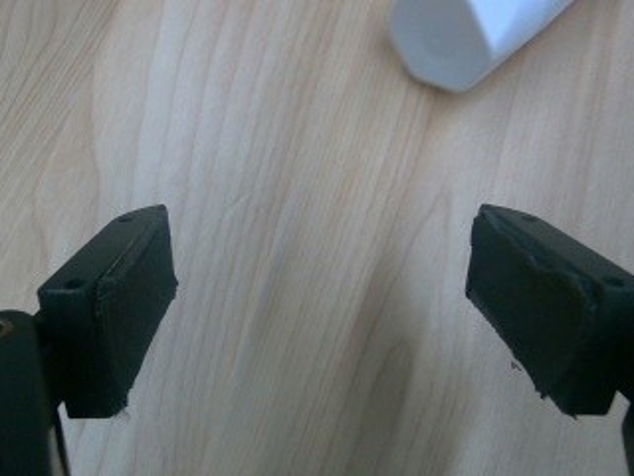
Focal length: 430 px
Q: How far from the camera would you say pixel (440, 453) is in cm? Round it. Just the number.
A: 13
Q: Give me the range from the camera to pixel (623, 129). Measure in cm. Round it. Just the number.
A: 15
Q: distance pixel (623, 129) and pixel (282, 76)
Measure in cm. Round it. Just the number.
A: 12
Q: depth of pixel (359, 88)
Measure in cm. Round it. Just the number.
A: 15
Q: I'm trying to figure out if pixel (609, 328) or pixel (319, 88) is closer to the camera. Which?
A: pixel (609, 328)
